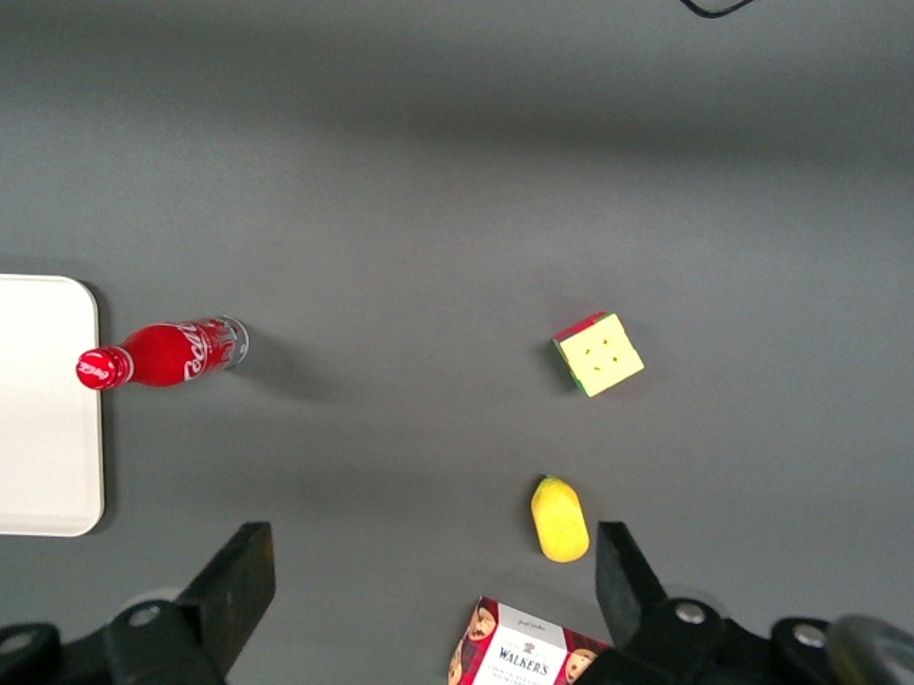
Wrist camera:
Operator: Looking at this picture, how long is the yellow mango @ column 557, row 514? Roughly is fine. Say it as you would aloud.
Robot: Eight centimetres
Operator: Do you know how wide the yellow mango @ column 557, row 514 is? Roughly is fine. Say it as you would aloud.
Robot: Five centimetres
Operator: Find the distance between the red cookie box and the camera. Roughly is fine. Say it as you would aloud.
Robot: Fifty-two centimetres
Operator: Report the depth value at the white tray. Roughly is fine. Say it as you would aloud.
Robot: Fifty-five centimetres
